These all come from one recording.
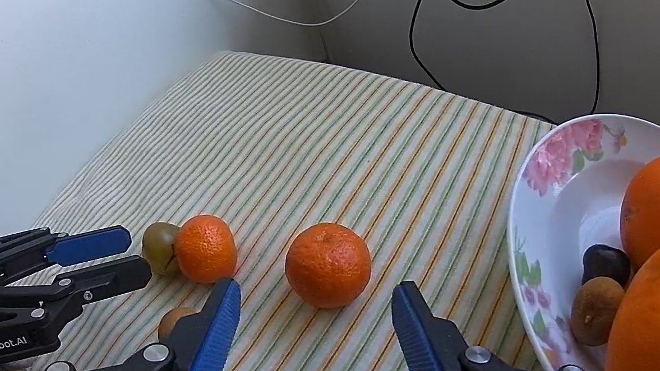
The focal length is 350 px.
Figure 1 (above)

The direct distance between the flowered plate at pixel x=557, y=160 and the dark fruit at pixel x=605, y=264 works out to 6.1 centimeters.
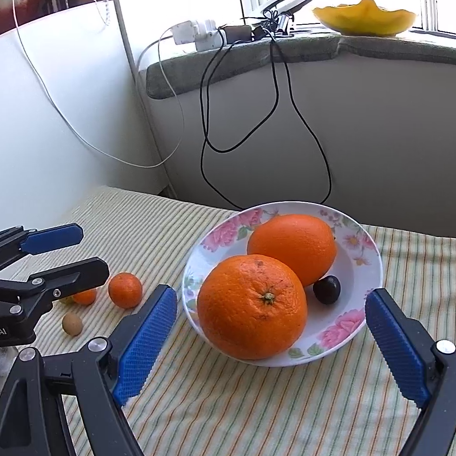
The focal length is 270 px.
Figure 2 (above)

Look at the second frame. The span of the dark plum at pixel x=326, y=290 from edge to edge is 2.3 centimeters.
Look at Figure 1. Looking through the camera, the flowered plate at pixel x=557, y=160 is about 14.4 centimeters away.
